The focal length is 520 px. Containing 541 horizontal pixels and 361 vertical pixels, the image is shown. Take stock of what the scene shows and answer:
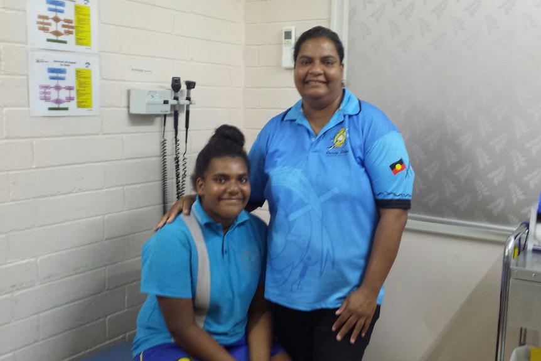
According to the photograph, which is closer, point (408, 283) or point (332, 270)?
point (332, 270)

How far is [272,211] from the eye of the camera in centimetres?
171

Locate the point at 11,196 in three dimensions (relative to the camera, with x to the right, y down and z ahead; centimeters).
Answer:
(-91, 6, 182)

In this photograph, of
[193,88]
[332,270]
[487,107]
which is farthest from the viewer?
[193,88]

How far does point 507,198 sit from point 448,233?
0.90 feet

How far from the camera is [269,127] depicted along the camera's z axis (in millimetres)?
1806

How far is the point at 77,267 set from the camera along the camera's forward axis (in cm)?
207

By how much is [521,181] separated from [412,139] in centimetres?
47

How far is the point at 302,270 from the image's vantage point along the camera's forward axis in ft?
5.31

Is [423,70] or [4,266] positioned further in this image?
[423,70]

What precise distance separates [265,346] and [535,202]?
3.89 feet

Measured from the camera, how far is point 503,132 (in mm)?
2064

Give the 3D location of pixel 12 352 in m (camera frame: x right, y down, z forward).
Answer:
(-0.93, 0.62, 1.88)

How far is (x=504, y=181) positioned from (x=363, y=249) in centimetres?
84

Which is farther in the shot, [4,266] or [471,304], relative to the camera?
[471,304]

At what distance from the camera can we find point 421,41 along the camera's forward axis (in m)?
2.20

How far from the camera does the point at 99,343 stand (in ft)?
7.21

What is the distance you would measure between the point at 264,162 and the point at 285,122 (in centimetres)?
16

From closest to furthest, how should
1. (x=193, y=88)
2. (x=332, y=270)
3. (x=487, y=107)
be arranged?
(x=332, y=270)
(x=487, y=107)
(x=193, y=88)

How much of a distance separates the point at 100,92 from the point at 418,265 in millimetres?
1532

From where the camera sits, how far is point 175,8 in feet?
7.72

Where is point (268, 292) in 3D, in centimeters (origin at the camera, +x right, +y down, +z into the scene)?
(-1, 36, 169)

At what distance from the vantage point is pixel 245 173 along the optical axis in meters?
1.67
